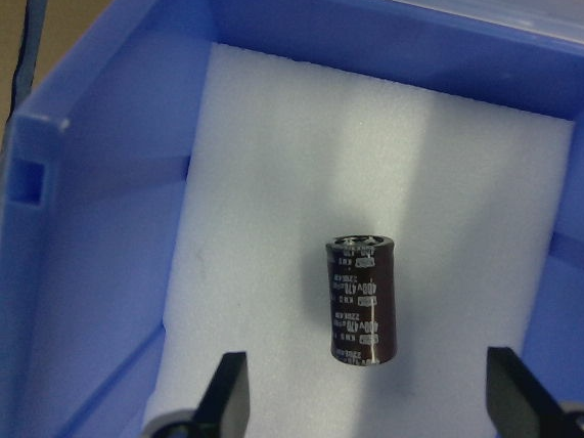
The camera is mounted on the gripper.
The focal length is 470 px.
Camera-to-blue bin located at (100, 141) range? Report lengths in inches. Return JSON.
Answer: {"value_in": 5.4}
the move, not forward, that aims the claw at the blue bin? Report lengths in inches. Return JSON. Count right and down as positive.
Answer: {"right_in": -3.1, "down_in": -3.0}
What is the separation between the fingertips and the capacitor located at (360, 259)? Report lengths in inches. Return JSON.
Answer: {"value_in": 2.1}
